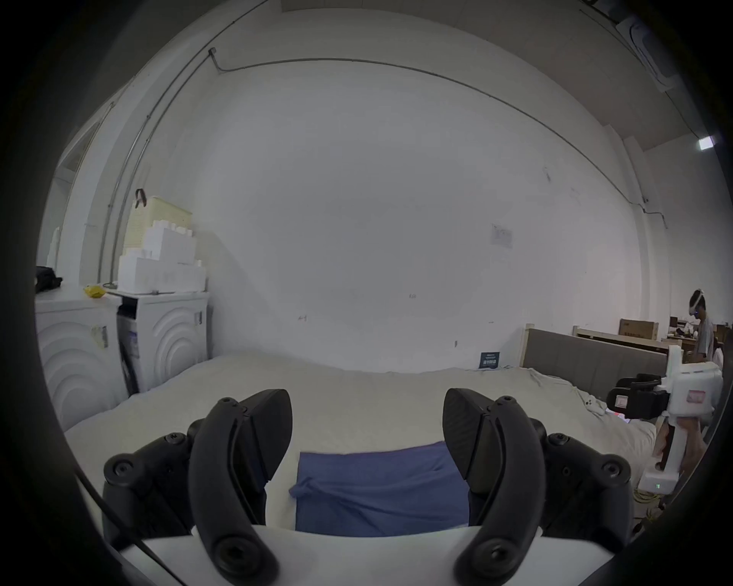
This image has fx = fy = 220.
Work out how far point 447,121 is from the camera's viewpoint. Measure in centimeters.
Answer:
Depth: 134.5 centimeters.
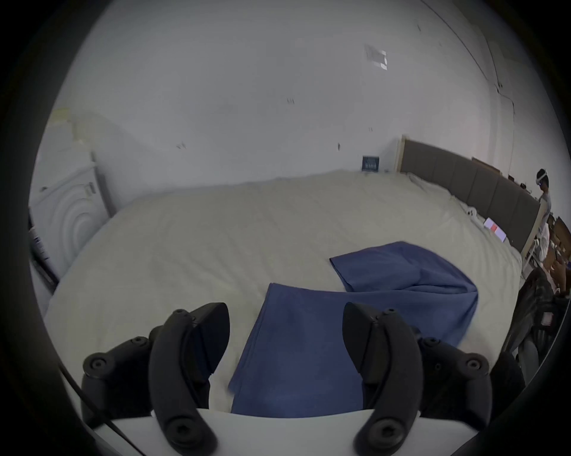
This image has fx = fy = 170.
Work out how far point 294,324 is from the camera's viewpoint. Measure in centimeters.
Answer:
Depth: 24.7 centimeters.
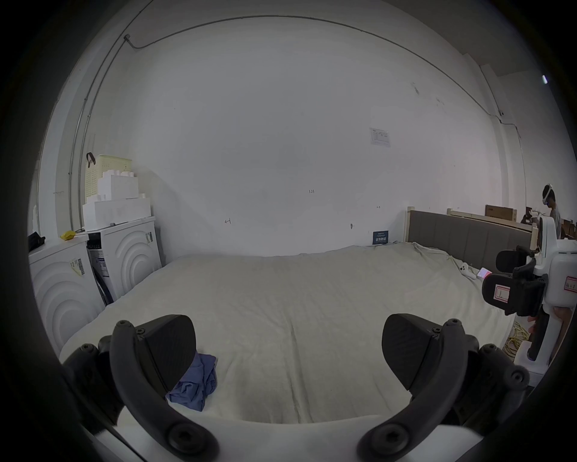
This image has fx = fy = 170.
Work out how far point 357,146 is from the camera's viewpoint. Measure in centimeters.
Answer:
Depth: 125.1 centimeters.
